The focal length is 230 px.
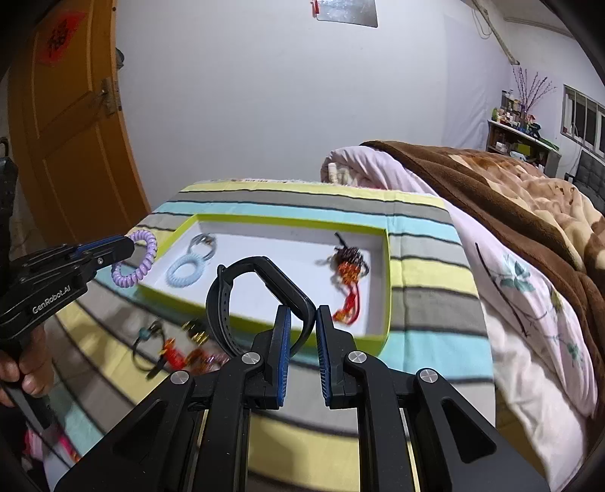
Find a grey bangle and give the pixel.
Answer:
(204, 242)

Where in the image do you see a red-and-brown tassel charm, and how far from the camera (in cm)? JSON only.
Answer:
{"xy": [350, 265], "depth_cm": 25.1}

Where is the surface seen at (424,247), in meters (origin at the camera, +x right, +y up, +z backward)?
(0.165, 0.009, -0.281)

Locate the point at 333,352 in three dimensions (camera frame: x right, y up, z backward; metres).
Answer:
(0.012, -0.037, -0.082)

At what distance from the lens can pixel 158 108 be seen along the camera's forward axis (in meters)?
0.926

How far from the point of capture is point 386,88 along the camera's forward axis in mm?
1124

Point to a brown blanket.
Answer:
[511, 189]

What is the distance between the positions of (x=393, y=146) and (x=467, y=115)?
5.081 ft

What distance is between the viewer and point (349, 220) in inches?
13.70

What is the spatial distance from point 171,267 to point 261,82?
3.906 feet

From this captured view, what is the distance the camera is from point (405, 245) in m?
0.290

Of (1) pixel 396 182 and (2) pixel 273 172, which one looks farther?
(2) pixel 273 172

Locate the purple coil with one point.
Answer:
[142, 257]

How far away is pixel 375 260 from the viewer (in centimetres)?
27.2

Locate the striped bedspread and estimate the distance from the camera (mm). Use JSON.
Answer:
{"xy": [427, 273], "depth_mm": 245}

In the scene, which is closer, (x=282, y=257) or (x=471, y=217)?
(x=282, y=257)

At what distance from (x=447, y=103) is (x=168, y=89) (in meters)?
1.904

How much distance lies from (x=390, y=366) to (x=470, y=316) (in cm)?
11.0

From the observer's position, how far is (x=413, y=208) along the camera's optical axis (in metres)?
0.361

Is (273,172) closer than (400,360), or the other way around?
(400,360)

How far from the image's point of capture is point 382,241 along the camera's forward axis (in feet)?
0.904

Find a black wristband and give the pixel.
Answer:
[242, 276]

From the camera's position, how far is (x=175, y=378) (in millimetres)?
61
